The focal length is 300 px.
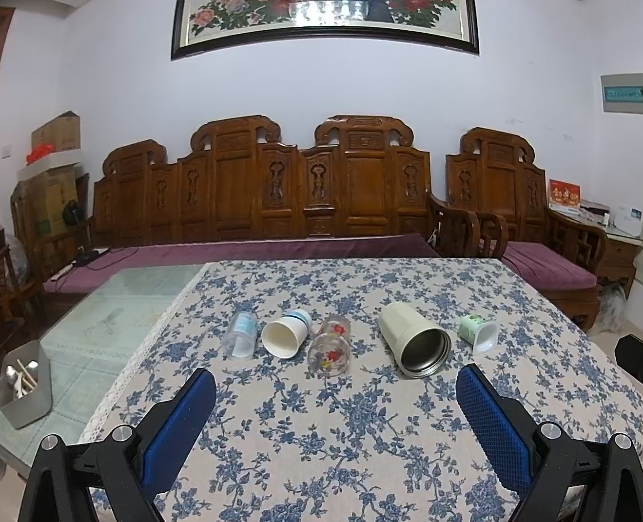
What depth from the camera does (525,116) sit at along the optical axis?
139.3 cm

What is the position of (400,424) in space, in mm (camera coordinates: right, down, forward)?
(106, 221, 353)

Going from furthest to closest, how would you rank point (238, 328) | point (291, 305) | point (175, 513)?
point (291, 305) → point (238, 328) → point (175, 513)

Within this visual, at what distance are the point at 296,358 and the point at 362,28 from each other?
1.707 m

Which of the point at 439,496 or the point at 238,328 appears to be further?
the point at 238,328

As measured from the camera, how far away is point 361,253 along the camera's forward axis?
1303mm

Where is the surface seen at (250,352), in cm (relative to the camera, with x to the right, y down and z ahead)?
(-12.5, 15.7, 49.7)

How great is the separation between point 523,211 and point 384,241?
3.036ft

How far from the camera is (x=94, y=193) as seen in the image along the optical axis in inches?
62.06

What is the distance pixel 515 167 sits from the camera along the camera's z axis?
146.1 centimetres

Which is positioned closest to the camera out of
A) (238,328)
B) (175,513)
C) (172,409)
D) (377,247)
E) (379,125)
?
(172,409)

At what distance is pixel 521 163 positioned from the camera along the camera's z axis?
1.454m

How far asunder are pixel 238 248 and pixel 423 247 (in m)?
0.888

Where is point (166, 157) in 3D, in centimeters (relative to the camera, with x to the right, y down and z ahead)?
(-94.0, -64.1, 157.7)

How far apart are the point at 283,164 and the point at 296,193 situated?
17.6cm

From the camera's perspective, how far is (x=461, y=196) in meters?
1.522

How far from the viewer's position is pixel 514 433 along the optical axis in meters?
0.063

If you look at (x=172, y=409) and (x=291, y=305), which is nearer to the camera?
(x=172, y=409)

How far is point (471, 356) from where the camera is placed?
475 mm

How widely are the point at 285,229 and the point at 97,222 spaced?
1.333m

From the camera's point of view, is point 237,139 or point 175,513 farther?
point 237,139

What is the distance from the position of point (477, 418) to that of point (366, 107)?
5.434 ft

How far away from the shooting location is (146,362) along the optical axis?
0.473 meters
